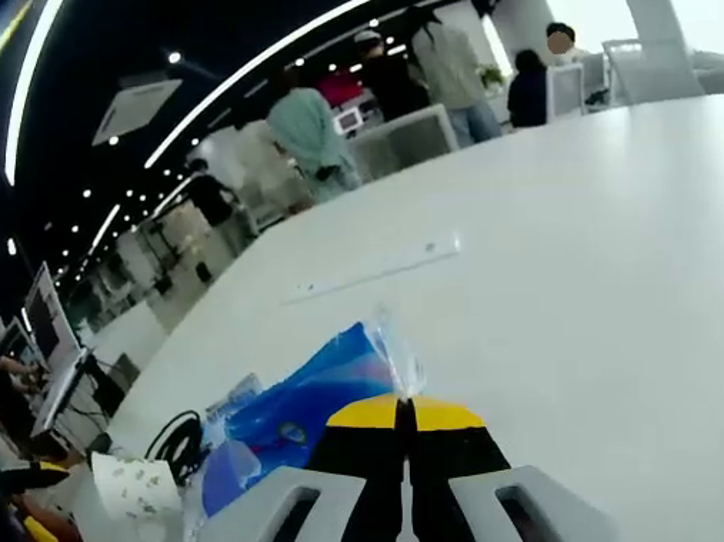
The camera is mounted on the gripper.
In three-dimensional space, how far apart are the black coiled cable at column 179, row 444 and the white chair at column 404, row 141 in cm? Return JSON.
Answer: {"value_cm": 120.1}
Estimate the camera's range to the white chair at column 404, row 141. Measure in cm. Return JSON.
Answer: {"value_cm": 116.0}
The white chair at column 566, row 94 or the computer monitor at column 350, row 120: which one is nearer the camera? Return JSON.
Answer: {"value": "white chair"}
